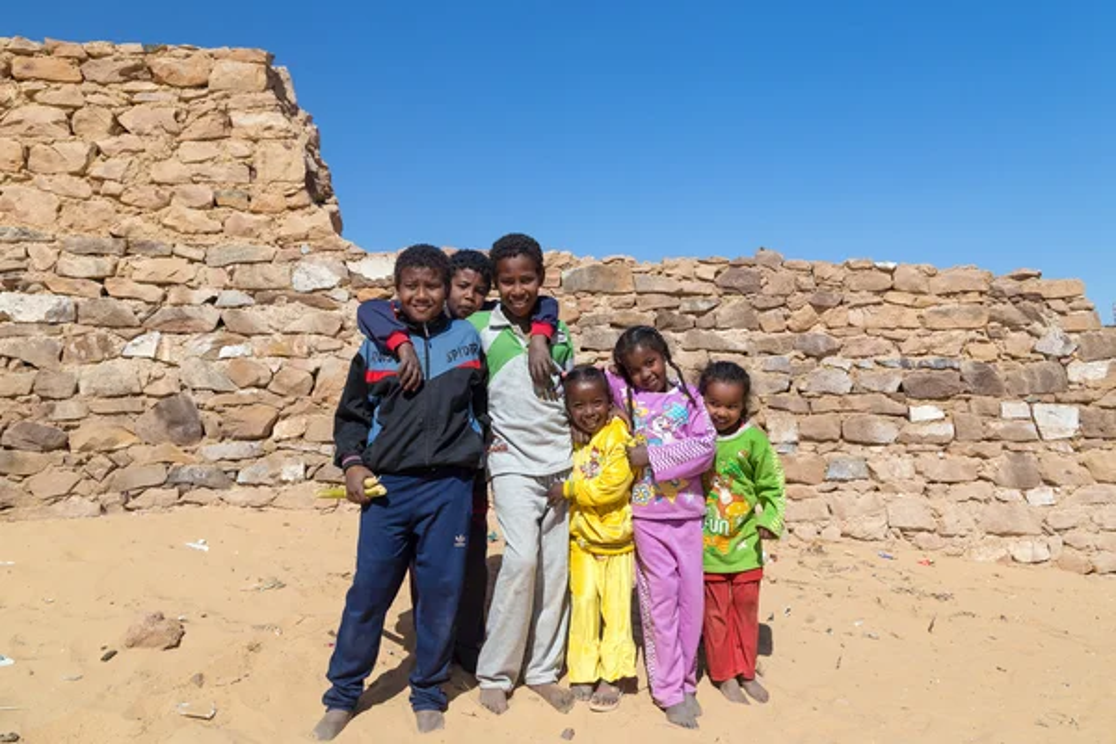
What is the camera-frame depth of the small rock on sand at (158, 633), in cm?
330.7
